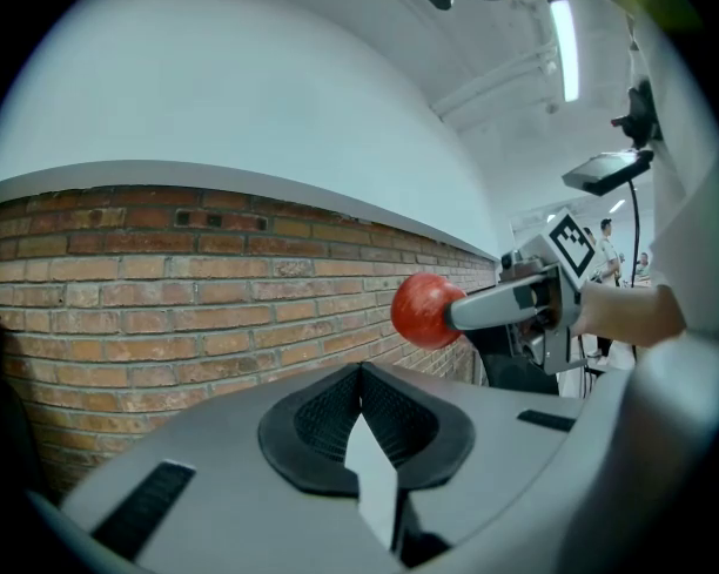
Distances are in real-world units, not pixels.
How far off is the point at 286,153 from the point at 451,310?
440 mm

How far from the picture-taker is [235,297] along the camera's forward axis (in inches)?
14.63

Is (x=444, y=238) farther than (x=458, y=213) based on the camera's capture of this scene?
No

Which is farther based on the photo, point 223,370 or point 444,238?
point 444,238

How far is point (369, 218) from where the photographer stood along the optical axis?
0.59 meters

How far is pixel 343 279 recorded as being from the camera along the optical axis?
0.57 m

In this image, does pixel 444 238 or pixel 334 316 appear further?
pixel 444 238

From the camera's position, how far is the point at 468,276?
1404 mm

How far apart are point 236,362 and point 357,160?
0.64m

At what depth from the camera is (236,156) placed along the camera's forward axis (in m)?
0.26

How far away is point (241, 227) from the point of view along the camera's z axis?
38.4 centimetres

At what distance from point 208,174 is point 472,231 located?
1.53 metres

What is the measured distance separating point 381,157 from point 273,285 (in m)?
0.56

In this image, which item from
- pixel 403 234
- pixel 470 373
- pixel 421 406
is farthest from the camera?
pixel 470 373

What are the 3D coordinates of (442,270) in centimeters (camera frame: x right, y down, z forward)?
(52.1, -10.2, 105.3)

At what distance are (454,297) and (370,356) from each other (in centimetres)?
53.5

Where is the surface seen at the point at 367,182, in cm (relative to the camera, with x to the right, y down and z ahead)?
(2.3, -31.1, 48.0)

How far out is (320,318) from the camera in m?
0.51

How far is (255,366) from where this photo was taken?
15.08 inches

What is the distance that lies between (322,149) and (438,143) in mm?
1187

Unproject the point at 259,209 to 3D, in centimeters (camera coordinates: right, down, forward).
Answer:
(-26.8, -20.6, 41.3)

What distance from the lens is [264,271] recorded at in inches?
16.58

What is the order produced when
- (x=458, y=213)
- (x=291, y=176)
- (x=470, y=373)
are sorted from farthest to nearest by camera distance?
(x=470, y=373) > (x=458, y=213) > (x=291, y=176)
